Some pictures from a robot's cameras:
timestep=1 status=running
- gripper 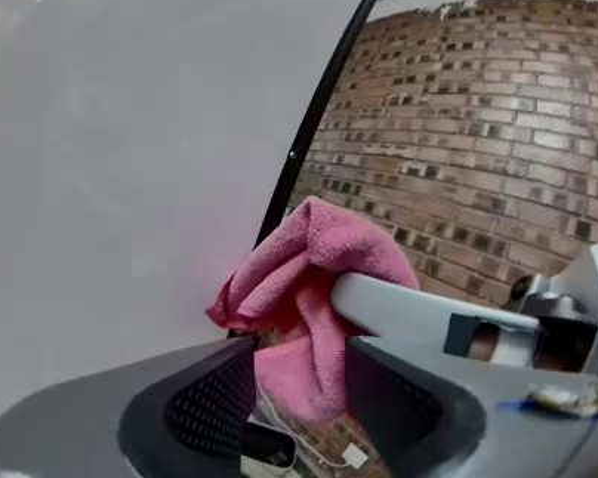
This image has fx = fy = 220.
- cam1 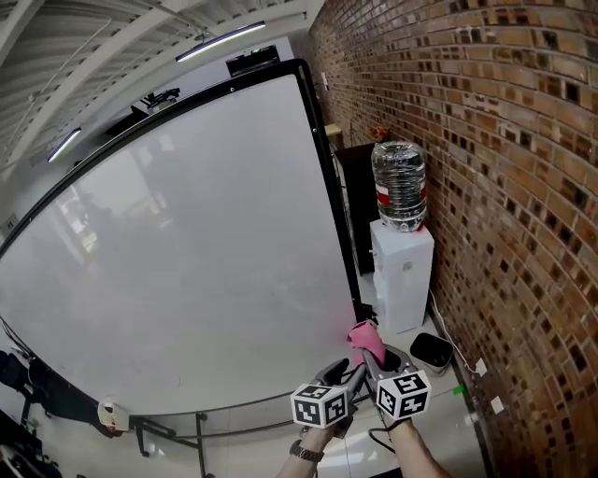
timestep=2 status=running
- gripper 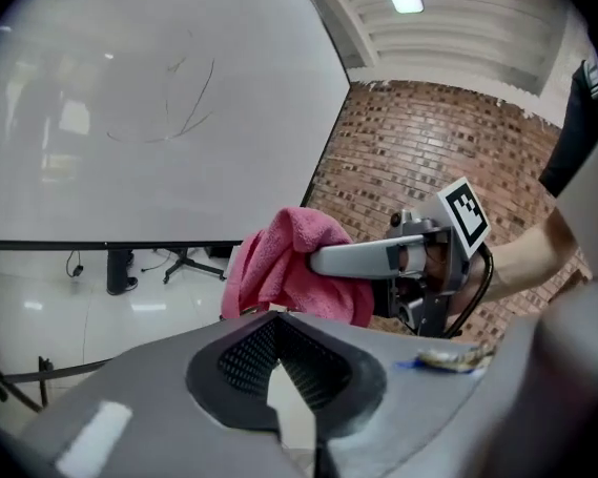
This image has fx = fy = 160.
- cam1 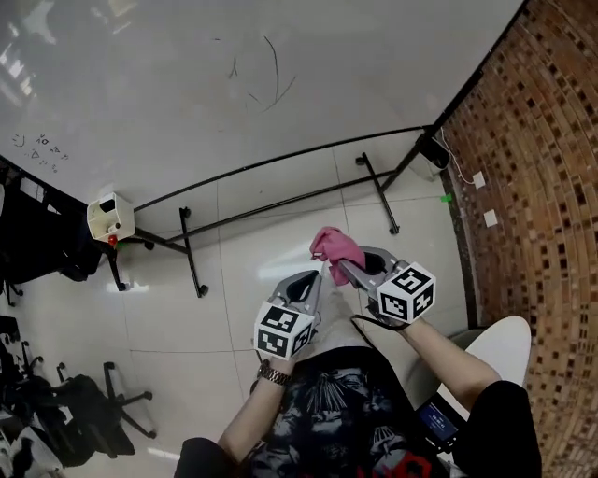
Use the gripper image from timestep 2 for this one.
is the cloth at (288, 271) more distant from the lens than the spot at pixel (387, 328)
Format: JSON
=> {"estimate": false}
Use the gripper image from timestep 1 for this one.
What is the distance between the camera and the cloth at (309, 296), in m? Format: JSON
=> {"estimate_m": 0.148}
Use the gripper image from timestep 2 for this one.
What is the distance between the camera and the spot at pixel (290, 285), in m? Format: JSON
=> {"estimate_m": 0.134}
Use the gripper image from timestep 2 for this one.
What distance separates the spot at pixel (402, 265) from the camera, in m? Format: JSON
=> {"estimate_m": 0.126}
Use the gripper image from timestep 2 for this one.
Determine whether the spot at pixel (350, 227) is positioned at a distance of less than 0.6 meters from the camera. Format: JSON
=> {"estimate": false}
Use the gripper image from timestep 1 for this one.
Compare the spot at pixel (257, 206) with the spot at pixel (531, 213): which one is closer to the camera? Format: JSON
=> {"estimate": "spot at pixel (257, 206)"}
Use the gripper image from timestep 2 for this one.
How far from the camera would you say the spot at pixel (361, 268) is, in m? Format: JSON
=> {"estimate_m": 0.122}
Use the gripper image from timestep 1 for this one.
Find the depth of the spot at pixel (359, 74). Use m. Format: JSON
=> {"estimate_m": 0.934}
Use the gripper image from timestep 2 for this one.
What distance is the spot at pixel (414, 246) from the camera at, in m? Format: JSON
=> {"estimate_m": 0.123}
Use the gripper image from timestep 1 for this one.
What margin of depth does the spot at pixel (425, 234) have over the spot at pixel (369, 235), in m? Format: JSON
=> {"estimate_m": 0.515}
